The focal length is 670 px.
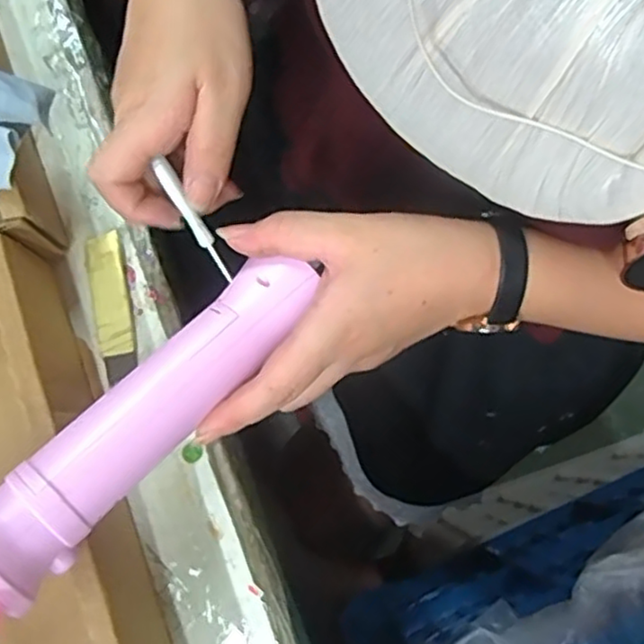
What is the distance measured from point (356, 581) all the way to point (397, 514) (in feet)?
0.568

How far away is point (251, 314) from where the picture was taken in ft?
0.976

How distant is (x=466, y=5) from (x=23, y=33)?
0.939ft

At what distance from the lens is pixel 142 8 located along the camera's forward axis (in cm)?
30.6

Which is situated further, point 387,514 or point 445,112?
point 387,514

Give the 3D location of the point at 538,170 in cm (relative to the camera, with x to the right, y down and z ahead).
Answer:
(8.5, -5.9, 26.3)

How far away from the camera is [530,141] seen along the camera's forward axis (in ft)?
0.838

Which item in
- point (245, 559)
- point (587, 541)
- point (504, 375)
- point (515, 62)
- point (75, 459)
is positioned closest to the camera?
point (515, 62)

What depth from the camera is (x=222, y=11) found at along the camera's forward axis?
29.5 cm

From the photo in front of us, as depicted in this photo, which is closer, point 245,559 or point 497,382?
point 245,559

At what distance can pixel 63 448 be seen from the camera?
10.52 inches

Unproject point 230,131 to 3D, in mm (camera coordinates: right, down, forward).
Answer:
(-41, -86, 303)

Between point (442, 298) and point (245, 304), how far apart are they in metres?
0.087

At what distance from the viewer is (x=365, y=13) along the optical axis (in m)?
0.268

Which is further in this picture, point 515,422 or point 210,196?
point 515,422

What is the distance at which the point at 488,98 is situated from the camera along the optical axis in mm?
254

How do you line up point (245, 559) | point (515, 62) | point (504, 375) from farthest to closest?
point (504, 375), point (245, 559), point (515, 62)

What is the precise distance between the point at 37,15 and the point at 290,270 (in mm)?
242

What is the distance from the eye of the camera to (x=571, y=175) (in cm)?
25.6

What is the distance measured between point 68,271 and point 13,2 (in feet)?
0.572

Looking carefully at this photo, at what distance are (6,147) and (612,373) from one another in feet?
1.395

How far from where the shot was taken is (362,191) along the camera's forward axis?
0.397 metres

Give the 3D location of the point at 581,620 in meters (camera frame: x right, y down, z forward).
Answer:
(0.139, 0.159, 0.358)
